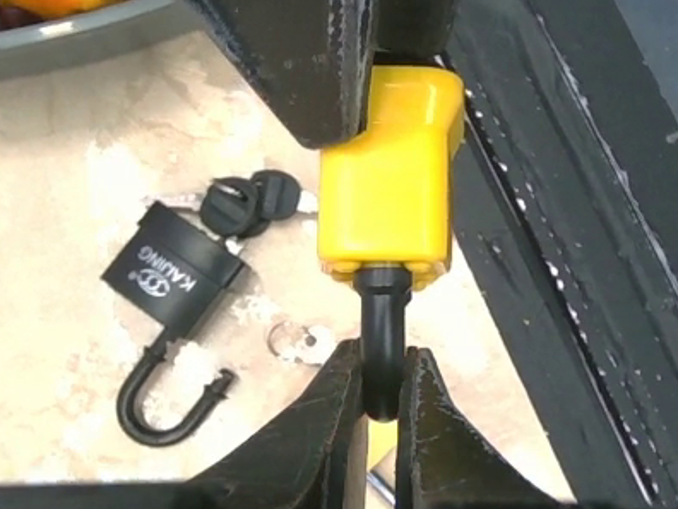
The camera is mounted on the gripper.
For this image, determine the depth of pixel (315, 175).
~0.371 m

For this image, determine the depth of pixel (618, 40).
~0.384 m

For this image, determine the depth of pixel (526, 31).
~0.386 m

For this image, determine the depth of pixel (149, 376).
~0.347 m

